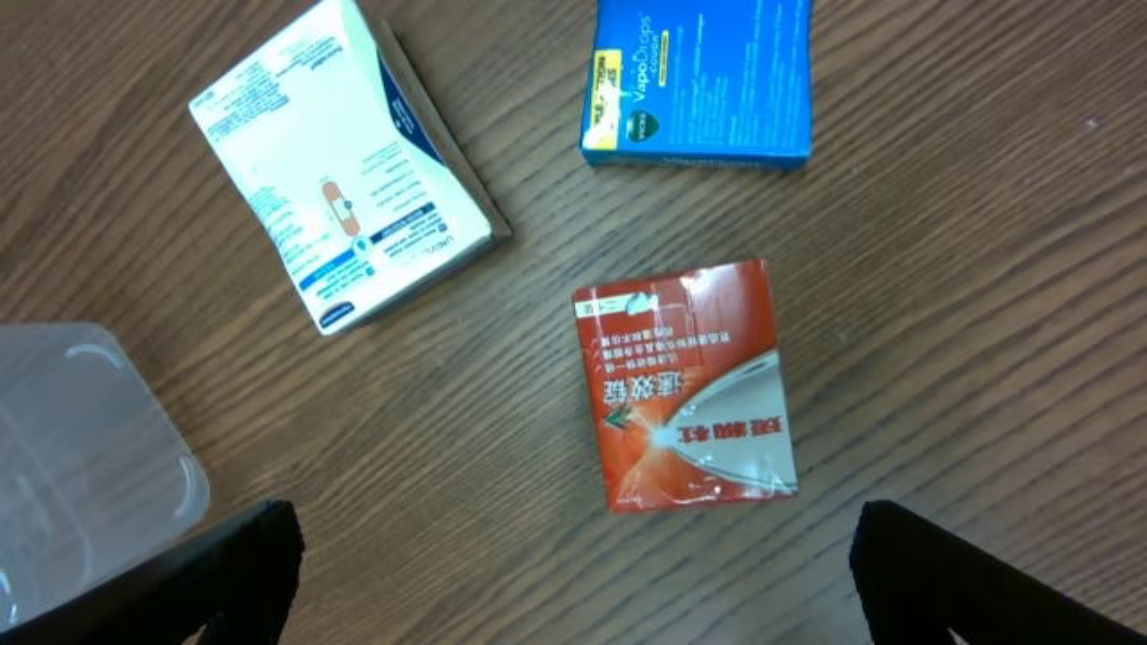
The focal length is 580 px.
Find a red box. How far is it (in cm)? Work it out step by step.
Position in the image: (683, 380)
Endpoints: (668, 276), (705, 504)
Apparent size = sqrt((705 - 668)^2 + (504 - 276)^2) = 231 px
Physical size: about 8.6 cm
Depth = focal length * physical size / apparent size = 580 * 8.6 / 231 = 21.6 cm
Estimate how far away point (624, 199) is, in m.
0.24
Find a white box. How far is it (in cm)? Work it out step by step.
Position in the image: (341, 162)
Endpoints: (269, 39), (421, 289)
Apparent size = sqrt((421 - 269)^2 + (289 - 39)^2) = 293 px
Physical size: about 11.2 cm
Depth = focal length * physical size / apparent size = 580 * 11.2 / 293 = 22.2 cm
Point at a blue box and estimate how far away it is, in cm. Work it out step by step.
Position in the image: (698, 81)
Endpoints: (586, 85), (810, 85)
Apparent size = 810 - 586 = 224 px
Physical size: about 7.8 cm
Depth = focal length * physical size / apparent size = 580 * 7.8 / 224 = 20.2 cm
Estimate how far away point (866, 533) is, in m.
0.09
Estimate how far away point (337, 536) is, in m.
0.27
